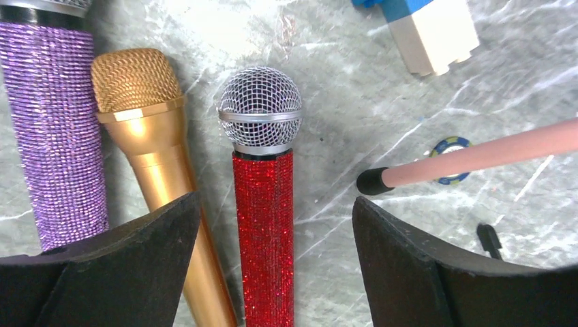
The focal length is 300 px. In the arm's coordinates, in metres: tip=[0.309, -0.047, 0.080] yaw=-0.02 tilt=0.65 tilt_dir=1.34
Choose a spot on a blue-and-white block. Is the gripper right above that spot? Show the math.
Blue-and-white block: pixel (429, 30)
Going straight down, the gripper lands at: (270, 182)
Gap right in the image ≈ 0.096 m
Gap up in the image ≈ 0.089 m
Image right, in the arm's axes = (cos(yaw), sin(yaw)) = (cos(-0.02), sin(-0.02)) = (1.000, -0.020)
Image up, in the arm's axes = (-sin(yaw), cos(yaw)) = (0.020, 1.000)
Move = gap right × image right + gap up × image up = 0.096 × (1.000, -0.020) + 0.089 × (0.020, 1.000) = (0.098, 0.087) m
Target = tip + move = (0.309, -0.047) + (0.098, 0.087) = (0.407, 0.040) m
Distance to move = √(0.098² + 0.087²) = 0.131 m
Lined up (within 0.02 m)? 0.131 ≥ 0.02, so no
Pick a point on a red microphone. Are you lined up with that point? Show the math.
Red microphone: pixel (264, 225)
Going straight down, the gripper lands at: (270, 182)
Gap right in the image ≈ -0.004 m
Gap up in the image ≈ -0.029 m
Image right, in the arm's axes = (cos(yaw), sin(yaw)) = (cos(-0.02), sin(-0.02)) = (1.000, -0.020)
Image up, in the arm's axes = (-sin(yaw), cos(yaw)) = (0.020, 1.000)
Move = gap right × image right + gap up × image up = -0.004 × (1.000, -0.020) + (-0.029) × (0.020, 1.000) = (-0.005, -0.029) m
Target = tip + move = (0.309, -0.047) + (-0.005, -0.029) = (0.304, -0.076) m
Distance to move = √((-0.005)² + (-0.029)²) = 0.029 m
Lined up (within 0.02 m)? 0.029 ≥ 0.02, so no
